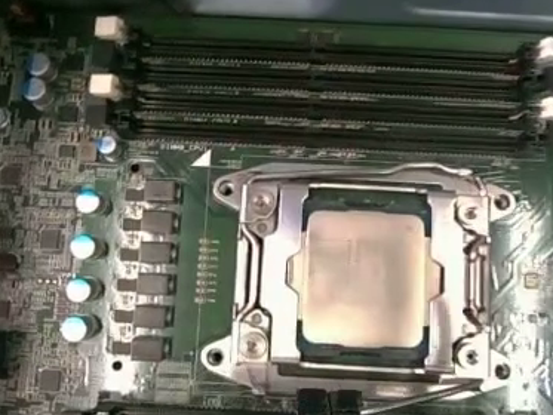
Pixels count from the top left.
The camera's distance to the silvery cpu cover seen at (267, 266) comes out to 19.2 cm.
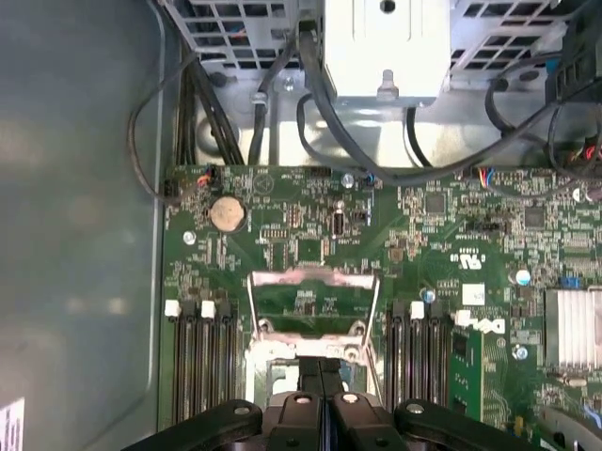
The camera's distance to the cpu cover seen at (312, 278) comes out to 22.1 cm.
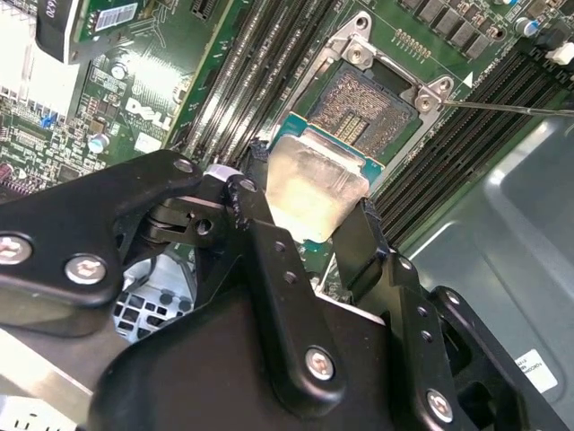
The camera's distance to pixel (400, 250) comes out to 25.1 cm.
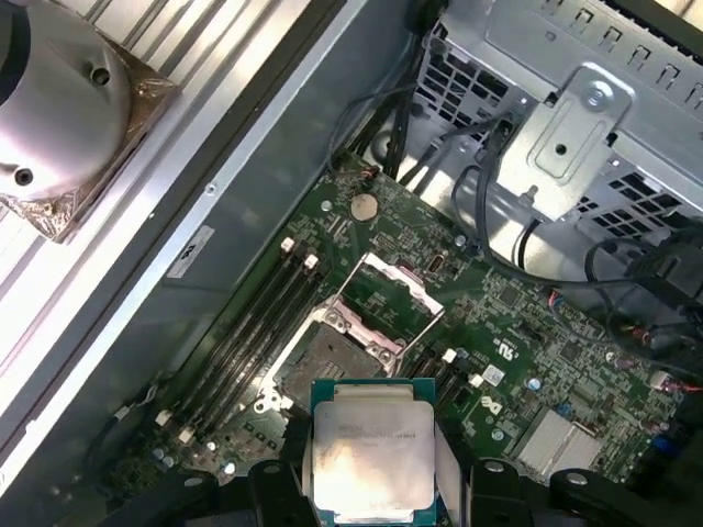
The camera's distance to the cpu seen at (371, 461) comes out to 15.3 cm.
